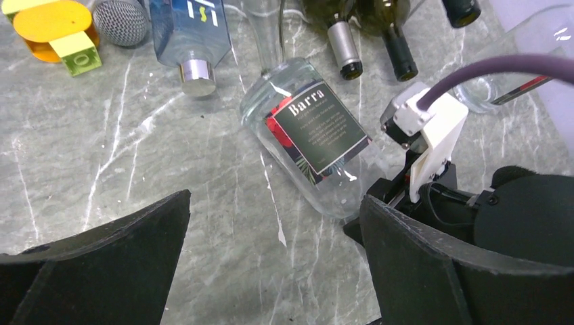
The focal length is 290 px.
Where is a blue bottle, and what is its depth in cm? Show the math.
Position in the image: (192, 43)
Edge pixels: (155, 50), (230, 42)
Size in the image = √((230 − 155)² + (50 − 42)²) = 75 px
Physical size ≈ 7.4 cm
Distance from the camera = focal length × physical size / size in the image = 290 × 7.4 / 75 = 28.6 cm
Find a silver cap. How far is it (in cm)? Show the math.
Position in the image: (196, 69)
Edge pixels: (195, 59), (200, 96)
Size in the image = √((200 − 195)² + (96 − 59)²) = 37 px
Physical size ≈ 3.5 cm
Distance from the camera = focal length × physical size / size in the image = 290 × 3.5 / 37 = 27.4 cm
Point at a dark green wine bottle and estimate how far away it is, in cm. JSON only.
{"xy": [381, 13], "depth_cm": 40.4}
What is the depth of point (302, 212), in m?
0.332
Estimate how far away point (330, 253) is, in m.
0.327
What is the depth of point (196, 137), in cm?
31.8
